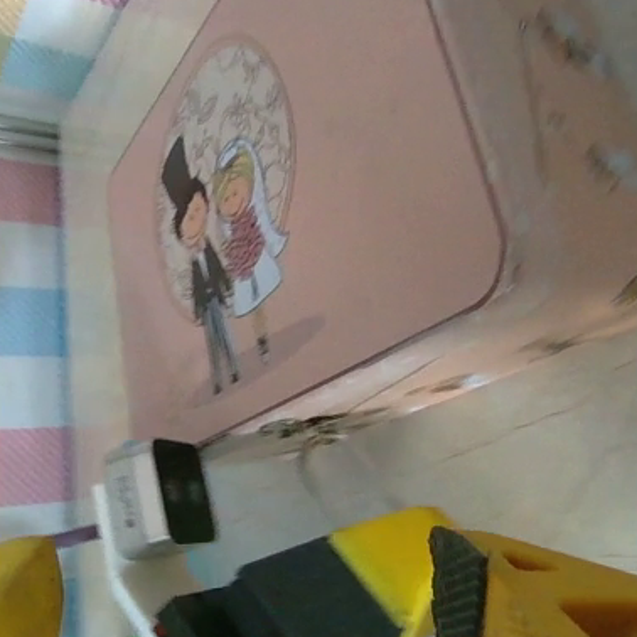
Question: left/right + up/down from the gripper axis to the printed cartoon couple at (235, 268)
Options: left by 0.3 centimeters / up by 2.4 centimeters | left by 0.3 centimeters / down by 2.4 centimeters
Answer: left by 0.3 centimeters / down by 2.4 centimeters

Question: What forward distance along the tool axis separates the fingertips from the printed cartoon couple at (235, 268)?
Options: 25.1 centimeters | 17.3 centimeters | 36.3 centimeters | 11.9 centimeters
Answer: 17.3 centimeters

